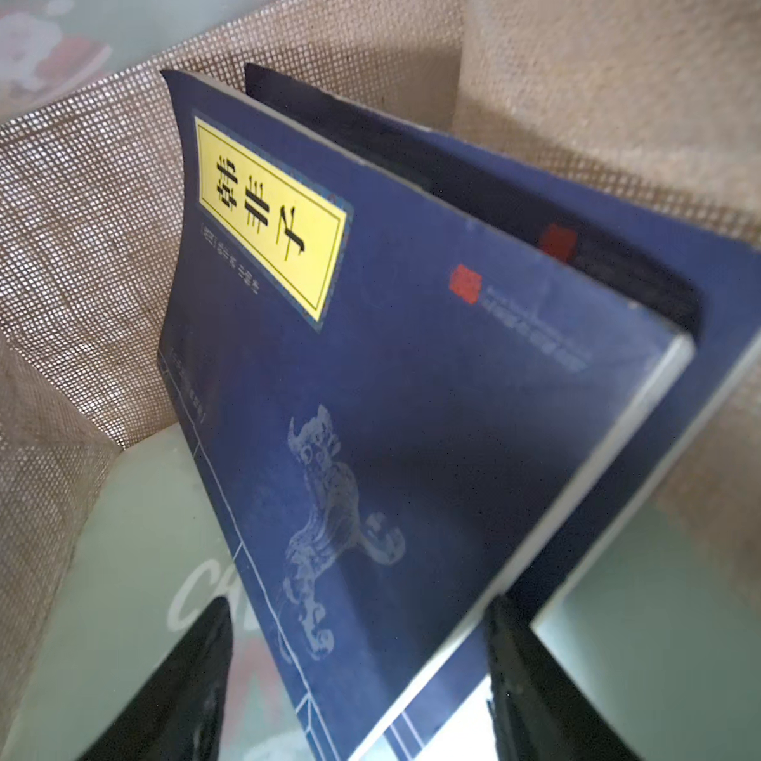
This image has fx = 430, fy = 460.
If I'm looking through this camera, how far away is the navy book near [414, 382]?
A) 2 centimeters
B) 10 centimeters
C) 5 centimeters
Answer: B
Across and up/down, how far is the navy book near [414, 382] from where the TCP is pointing?
A) right 1 centimeter and up 4 centimeters
B) right 1 centimeter and down 4 centimeters
Answer: A
